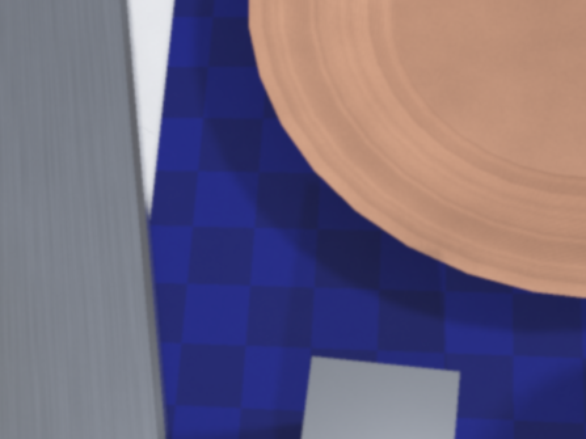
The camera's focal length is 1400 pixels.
**please estimate depth for point (561, 100)
(Unit: cm) Reply in plain English.**
From the lens, point (561, 100) is about 42.5 cm away.

**please estimate depth for point (329, 400)
(Unit: cm) Reply in plain English.**
From the lens, point (329, 400) is about 33.9 cm away.

**please estimate depth for point (555, 201)
(Unit: cm) Reply in plain English.**
From the lens, point (555, 201) is about 40.6 cm away.

**please estimate depth for point (279, 165)
(Unit: cm) Reply in plain English.**
From the lens, point (279, 165) is about 42.7 cm away.

**please estimate depth for point (572, 153)
(Unit: cm) Reply in plain English.**
From the lens, point (572, 153) is about 41.7 cm away.

**please estimate depth for point (488, 100)
(Unit: cm) Reply in plain English.**
From the lens, point (488, 100) is about 42.7 cm away.

**Please compute the straight-line distance between point (572, 153) and point (561, 100). (Unit: cm) Reply in plain English.**
The distance separating point (572, 153) and point (561, 100) is roughly 1.8 cm.

**What is the depth value of point (78, 295), in cm? Reply in plain English.**
Point (78, 295) sits 40.0 cm from the camera.

